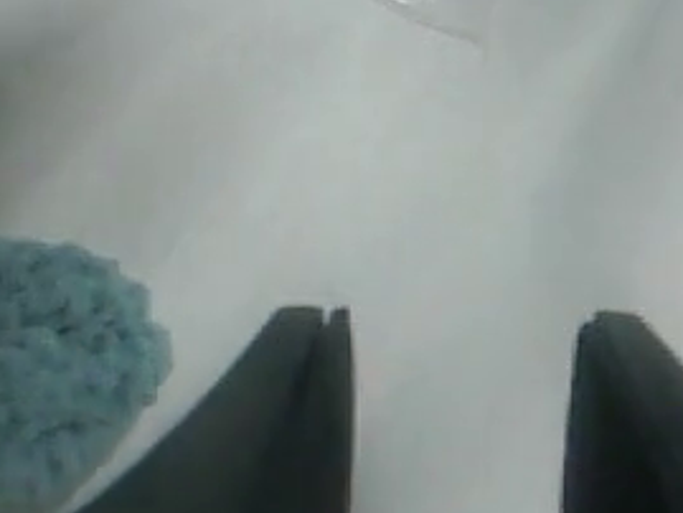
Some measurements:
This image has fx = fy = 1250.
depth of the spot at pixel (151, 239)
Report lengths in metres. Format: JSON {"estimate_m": 0.206}
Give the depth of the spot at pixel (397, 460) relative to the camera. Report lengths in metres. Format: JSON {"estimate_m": 0.211}
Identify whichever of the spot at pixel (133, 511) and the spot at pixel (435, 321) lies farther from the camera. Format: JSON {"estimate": "spot at pixel (435, 321)"}
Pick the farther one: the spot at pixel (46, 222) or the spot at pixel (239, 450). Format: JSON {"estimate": "spot at pixel (46, 222)"}
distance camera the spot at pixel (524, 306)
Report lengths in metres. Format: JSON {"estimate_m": 0.228}
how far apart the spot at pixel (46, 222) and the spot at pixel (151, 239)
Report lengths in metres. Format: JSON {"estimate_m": 0.016}
